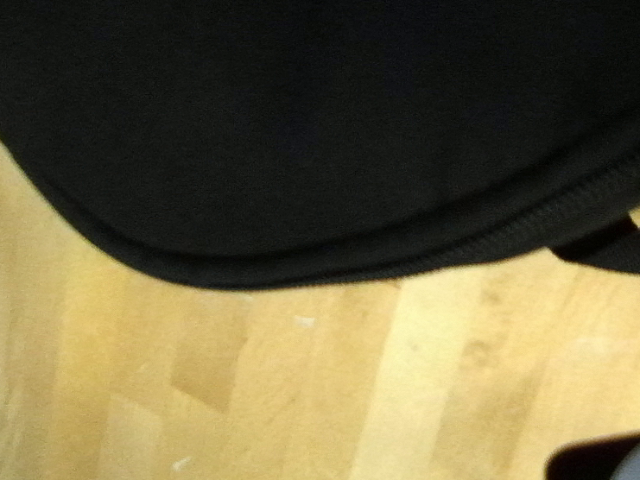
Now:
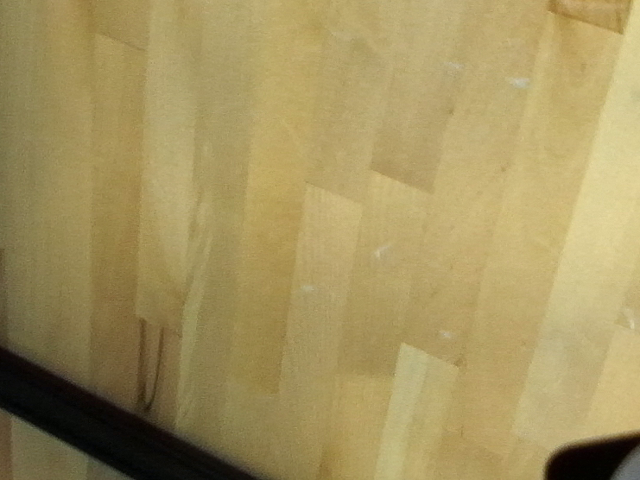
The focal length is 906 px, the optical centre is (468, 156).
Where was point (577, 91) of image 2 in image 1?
[359, 336]
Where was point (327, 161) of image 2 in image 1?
[131, 372]
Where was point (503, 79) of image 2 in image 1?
[292, 316]
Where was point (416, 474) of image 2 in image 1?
out of view
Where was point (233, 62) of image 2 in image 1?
[46, 267]
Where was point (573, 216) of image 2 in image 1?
[356, 452]
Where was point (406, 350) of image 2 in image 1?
out of view
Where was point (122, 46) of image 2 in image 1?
out of view
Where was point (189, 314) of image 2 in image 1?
out of view
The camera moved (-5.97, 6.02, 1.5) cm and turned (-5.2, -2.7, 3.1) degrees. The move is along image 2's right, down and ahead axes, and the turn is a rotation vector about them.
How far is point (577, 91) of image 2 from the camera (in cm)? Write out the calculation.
Match in image 1: (359, 336)
Lens distortion: small
Corrected for the turn = (359, 336) rotated by (5.2, 2.7, -3.1) degrees = (411, 256)
Shift in x = 411 - 577 = -166 px
Pixels from centre = 411 - 468 = -57 px
Depth = (focal length * move right - pixels from centre * move ahead) / shift = (906 * (-5.97) - (-57) * 1.5) / (-166) = (-5408.82 - (-85.5)) / (-166) = -5323.32 / (-166) = 32.1 cm
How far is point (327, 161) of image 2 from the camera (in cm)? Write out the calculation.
Match in image 1: (131, 372)
Lens distortion: small
Corrected for the turn = (131, 372) rotated by (5.2, 2.7, -3.1) degrees = (194, 300)
Shift in y = 300 - 161 = 139 px
Pixels from centre = 300 - 156 = 144 px
Depth = (focal length * move down - pixels from centre * move ahead) / shift = (906 * 6.02 - 144 * 1.5) / 139 = (5454.12 - 216) / 139 = 5238.12 / 139 = 37.7 cm
